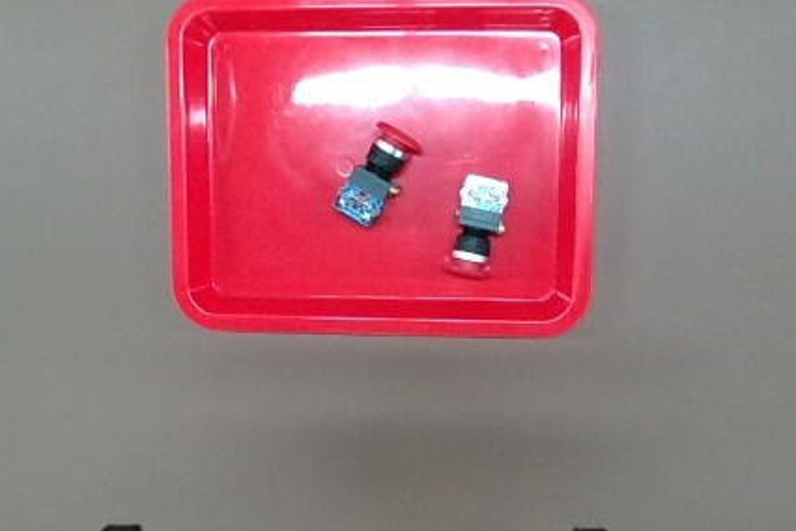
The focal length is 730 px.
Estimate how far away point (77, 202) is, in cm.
61.3
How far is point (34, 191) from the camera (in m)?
0.61
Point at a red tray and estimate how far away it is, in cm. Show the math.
Position in the image: (281, 79)
Edge pixels: (170, 162), (593, 162)
Apparent size = 593 - 170 = 423 px
Physical size ~ 32.9 cm
Distance = focal length * physical size / apparent size = 730 * 32.9 / 423 = 56.8 cm
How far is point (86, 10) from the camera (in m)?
0.59
